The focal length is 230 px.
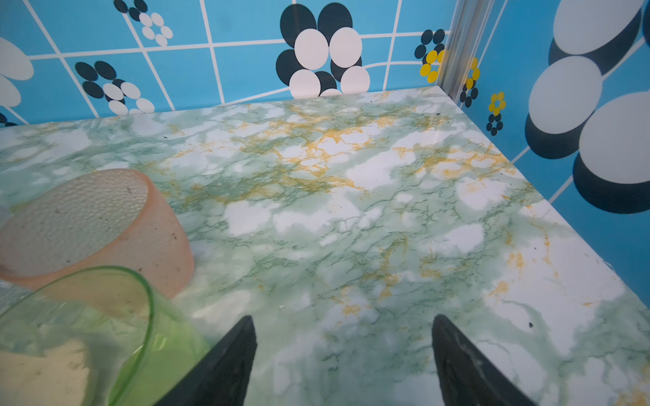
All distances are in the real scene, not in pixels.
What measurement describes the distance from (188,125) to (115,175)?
20.1 cm

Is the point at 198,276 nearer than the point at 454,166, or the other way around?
the point at 198,276

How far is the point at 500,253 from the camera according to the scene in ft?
0.656

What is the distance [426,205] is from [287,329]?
16.4cm

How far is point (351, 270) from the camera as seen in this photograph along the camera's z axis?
191 mm

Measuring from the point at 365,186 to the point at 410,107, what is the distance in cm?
17.7

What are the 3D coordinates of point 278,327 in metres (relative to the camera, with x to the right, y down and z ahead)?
(-0.047, 0.089, 0.164)

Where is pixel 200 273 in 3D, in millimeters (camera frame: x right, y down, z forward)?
(-120, 61, 190)

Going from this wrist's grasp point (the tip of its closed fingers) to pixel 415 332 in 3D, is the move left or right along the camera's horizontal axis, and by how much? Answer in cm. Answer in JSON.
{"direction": "right", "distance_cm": 5.2}

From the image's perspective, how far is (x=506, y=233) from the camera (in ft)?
0.698

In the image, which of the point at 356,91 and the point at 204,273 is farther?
the point at 356,91

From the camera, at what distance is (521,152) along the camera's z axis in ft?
1.061

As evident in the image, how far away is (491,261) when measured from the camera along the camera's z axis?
0.641 ft

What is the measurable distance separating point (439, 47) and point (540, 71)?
17.2 centimetres

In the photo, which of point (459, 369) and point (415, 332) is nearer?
point (459, 369)

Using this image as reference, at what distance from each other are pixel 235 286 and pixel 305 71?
0.344 m

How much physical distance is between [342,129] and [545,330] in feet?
0.918

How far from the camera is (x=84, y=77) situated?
347mm

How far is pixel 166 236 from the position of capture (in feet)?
0.497

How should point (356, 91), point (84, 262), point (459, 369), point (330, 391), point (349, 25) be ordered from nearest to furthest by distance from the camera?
point (459, 369), point (84, 262), point (330, 391), point (349, 25), point (356, 91)

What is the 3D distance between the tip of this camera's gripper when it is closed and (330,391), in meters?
0.079

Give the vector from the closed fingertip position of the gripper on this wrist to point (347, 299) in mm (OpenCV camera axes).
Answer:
(4, 24, 82)

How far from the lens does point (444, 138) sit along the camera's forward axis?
0.306 meters

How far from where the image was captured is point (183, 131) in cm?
32.0

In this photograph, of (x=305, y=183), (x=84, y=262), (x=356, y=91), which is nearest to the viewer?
(x=84, y=262)

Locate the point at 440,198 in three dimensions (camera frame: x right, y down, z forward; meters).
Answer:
(0.102, 0.001, 0.240)

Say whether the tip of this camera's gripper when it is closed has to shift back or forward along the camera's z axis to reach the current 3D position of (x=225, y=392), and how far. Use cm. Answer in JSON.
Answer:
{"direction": "back", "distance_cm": 2.2}
